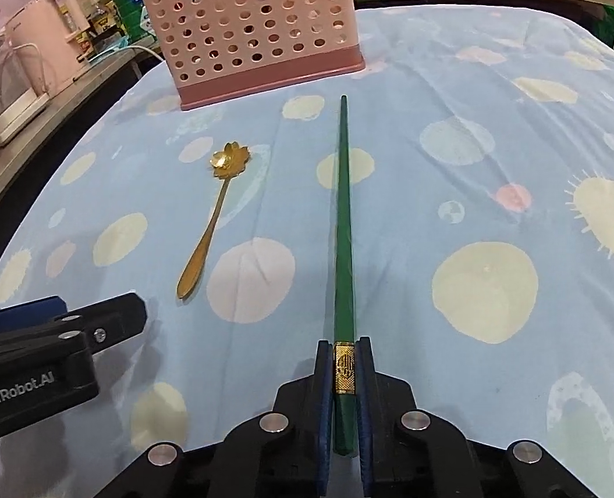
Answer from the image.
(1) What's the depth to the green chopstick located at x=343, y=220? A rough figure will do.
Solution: Around 169 millimetres.
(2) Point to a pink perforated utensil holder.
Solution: x=256, y=24
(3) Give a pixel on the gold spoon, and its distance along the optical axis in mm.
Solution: x=195, y=264, 181 millimetres
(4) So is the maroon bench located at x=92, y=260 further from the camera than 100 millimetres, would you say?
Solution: I don't see the maroon bench anywhere in the frame.
